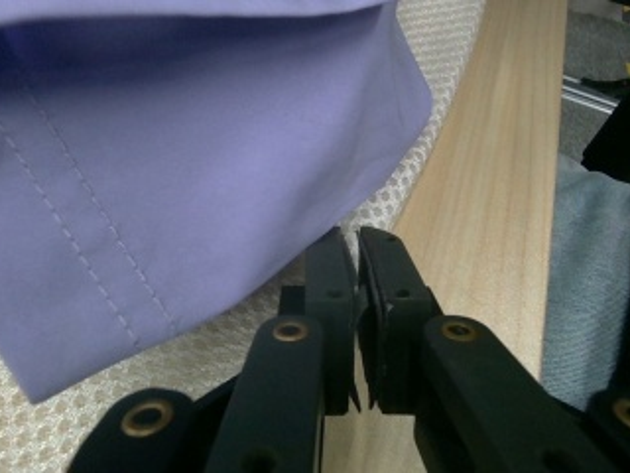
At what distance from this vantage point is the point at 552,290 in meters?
0.175

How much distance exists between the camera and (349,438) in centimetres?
11.8

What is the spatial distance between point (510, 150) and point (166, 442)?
6.48 inches

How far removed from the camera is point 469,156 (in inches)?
6.54

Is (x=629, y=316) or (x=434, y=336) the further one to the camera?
(x=629, y=316)

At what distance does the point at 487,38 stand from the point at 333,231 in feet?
0.464

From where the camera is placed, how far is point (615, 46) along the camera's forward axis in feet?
4.789

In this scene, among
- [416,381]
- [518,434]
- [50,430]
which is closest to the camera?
[518,434]

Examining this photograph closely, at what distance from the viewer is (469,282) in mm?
145

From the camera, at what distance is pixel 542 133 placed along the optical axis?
0.582 feet

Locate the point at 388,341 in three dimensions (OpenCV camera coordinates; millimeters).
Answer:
(13, 19, 75)

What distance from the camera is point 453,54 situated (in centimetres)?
18.5

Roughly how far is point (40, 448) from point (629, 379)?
0.647 feet

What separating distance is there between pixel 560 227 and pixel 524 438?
171mm

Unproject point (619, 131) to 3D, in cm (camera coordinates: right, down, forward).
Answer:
(24.9, -8.6, 35.0)

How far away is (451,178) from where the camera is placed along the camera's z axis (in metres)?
0.161

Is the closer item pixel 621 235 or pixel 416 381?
pixel 416 381

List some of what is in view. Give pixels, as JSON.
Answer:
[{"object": "mesh", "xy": [188, 363]}]
